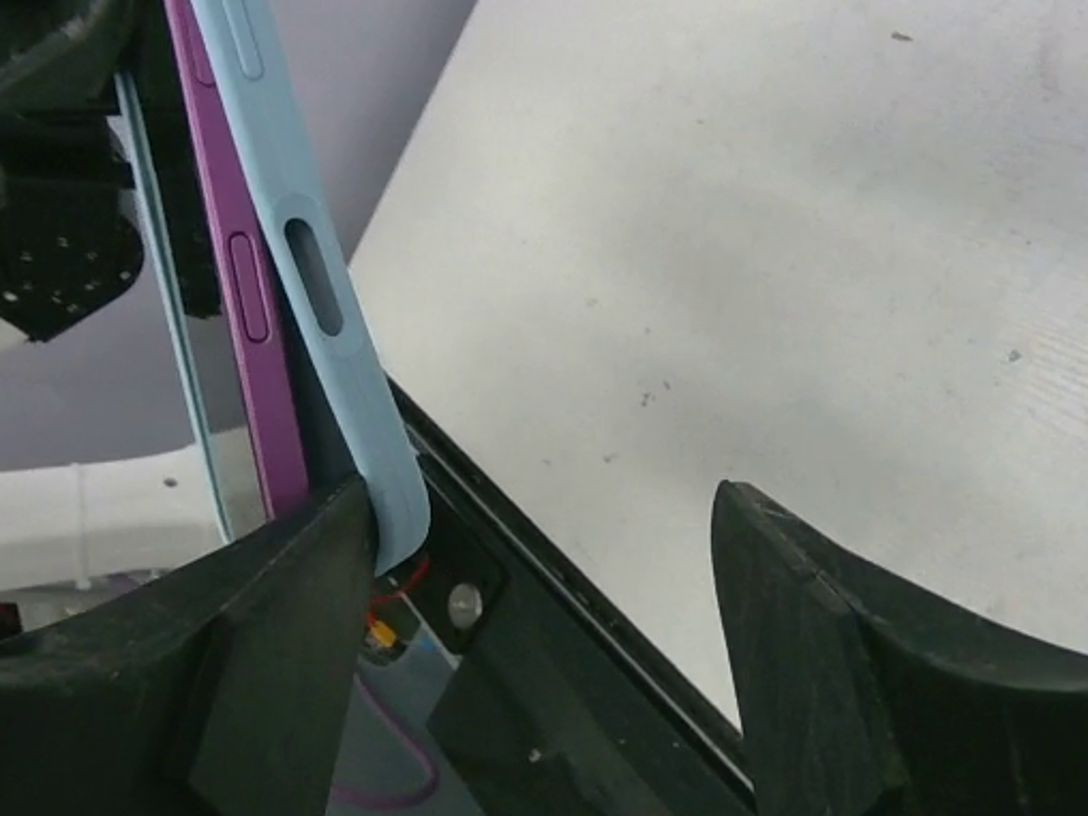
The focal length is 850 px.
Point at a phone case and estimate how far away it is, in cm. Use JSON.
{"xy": [234, 230], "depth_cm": 14.2}
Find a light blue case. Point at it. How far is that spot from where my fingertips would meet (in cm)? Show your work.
Where the fingertips would meet: at (544, 493), depth ≈ 14.9 cm
Light blue case: at (268, 127), depth ≈ 13.8 cm
Forward = object depth - fingertip depth = 13.8 - 14.9 = -1.1 cm
Right of the fingertips ≈ -4.5 cm
Down from the fingertips ≈ -6.1 cm
Distance = √(forward² + right² + down²) = √((-1.1)² + (-4.5)² + (-6.1)²) = 7.7 cm
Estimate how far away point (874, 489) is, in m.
0.40
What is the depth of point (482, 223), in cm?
64.0
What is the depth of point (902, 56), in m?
0.43
